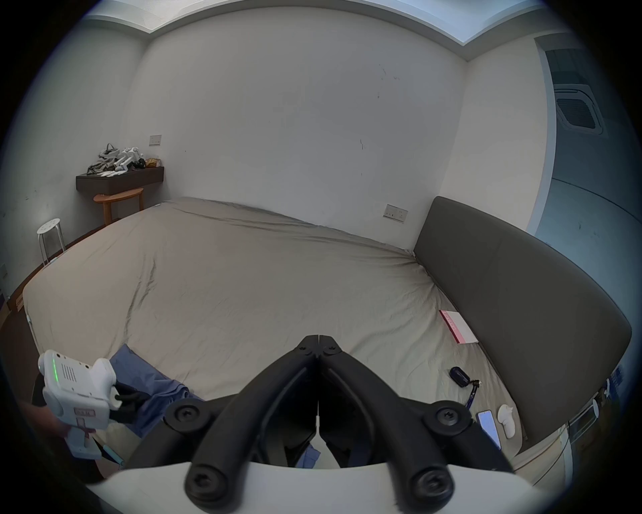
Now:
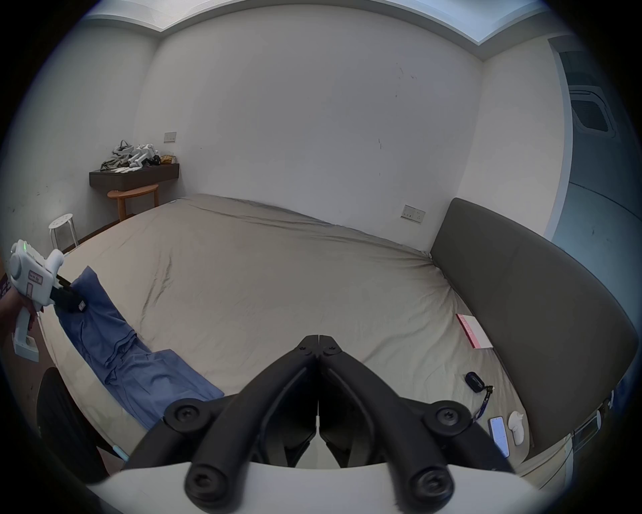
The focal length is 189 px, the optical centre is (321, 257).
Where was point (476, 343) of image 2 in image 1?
[461, 338]
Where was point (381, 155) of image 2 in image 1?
[363, 155]
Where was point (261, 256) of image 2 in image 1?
[243, 257]
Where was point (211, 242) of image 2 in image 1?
[194, 245]
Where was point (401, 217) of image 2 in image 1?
[383, 216]
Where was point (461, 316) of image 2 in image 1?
[445, 312]
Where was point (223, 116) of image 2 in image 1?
[207, 119]
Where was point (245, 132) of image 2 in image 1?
[229, 135]
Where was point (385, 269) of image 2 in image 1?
[367, 268]
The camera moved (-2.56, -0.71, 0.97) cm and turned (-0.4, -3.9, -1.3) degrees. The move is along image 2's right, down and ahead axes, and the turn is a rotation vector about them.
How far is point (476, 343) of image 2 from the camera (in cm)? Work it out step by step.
Match in image 1: (461, 338)
Lens distortion: too large to triangulate
Estimated depth ≈ 55.8 cm
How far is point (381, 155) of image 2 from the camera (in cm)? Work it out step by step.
Match in image 1: (363, 155)
Lens distortion: too large to triangulate
Estimated depth ≈ 113.7 cm
